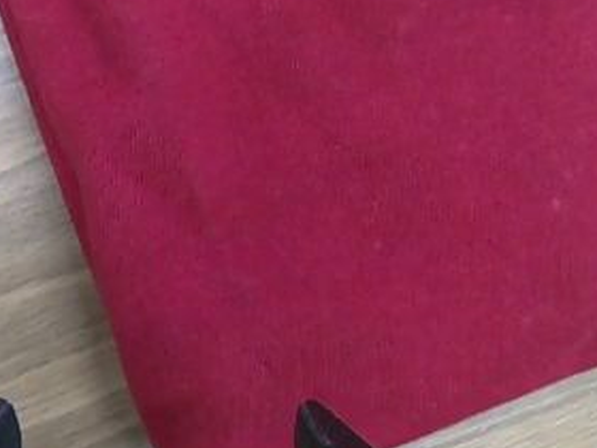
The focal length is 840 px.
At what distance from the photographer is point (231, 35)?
0.175 metres

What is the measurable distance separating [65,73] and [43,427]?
7.9 centimetres

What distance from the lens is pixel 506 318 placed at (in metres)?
0.205

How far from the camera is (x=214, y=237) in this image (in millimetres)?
179

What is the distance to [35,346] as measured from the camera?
178 mm

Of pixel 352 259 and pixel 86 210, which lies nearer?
pixel 86 210

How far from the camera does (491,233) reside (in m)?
0.200

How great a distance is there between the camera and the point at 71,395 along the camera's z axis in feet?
0.596

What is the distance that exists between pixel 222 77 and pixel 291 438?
0.267 ft

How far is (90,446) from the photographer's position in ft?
0.605

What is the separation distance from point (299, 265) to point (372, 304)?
0.020 m

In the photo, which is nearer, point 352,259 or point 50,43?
point 50,43

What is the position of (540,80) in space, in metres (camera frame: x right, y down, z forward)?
(0.053, -0.031, 0.199)

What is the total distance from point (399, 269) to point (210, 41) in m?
0.066

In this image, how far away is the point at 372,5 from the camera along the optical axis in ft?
0.602

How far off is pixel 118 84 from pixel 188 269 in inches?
1.62

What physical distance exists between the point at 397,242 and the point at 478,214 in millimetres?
20

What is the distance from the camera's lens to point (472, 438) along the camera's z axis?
21.6cm

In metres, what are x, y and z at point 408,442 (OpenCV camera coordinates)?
(0.027, 0.055, 0.211)

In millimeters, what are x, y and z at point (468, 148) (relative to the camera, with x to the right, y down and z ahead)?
(37, -16, 195)

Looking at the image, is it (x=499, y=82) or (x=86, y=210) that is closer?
(x=86, y=210)
